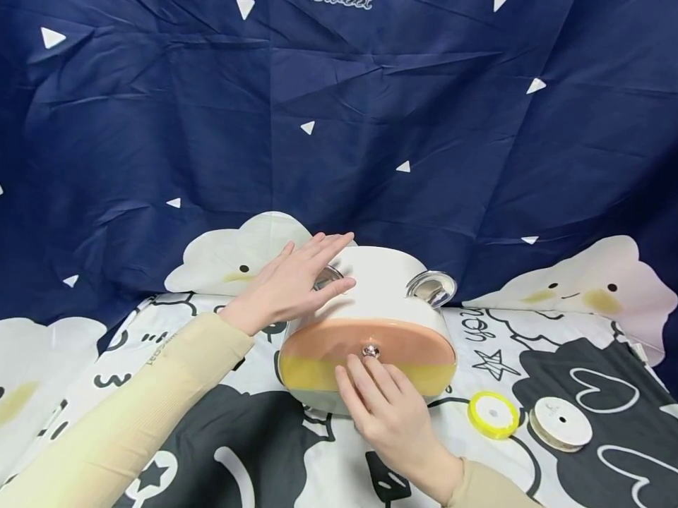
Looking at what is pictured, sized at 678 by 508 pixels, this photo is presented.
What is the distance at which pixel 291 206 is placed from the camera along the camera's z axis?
599mm

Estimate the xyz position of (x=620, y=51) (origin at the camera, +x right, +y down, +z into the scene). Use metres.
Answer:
(0.364, -0.292, 0.423)

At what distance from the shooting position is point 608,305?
699mm

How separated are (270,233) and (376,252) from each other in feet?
0.721

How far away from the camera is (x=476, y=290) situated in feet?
2.224

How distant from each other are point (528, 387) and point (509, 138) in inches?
18.62

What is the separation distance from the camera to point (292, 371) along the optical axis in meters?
0.453

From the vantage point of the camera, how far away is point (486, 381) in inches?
23.32

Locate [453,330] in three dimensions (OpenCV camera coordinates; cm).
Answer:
(23.9, 17.8, 69.6)

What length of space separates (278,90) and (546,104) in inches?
15.35

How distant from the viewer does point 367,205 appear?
0.610m

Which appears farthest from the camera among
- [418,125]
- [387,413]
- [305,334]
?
[418,125]

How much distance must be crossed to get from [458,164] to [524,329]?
421 mm

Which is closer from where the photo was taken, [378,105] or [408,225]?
[378,105]

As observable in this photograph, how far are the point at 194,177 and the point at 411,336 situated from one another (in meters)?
0.457

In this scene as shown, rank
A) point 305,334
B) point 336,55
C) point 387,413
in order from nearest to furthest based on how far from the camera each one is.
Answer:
point 387,413
point 305,334
point 336,55

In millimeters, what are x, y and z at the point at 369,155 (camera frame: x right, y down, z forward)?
(49, -177, 545)

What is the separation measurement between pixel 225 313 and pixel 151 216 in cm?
38.6

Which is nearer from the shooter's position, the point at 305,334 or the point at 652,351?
the point at 305,334

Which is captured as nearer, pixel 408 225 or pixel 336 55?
pixel 336 55

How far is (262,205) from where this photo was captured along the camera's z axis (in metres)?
0.602

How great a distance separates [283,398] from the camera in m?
0.566

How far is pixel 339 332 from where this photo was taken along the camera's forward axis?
392 mm
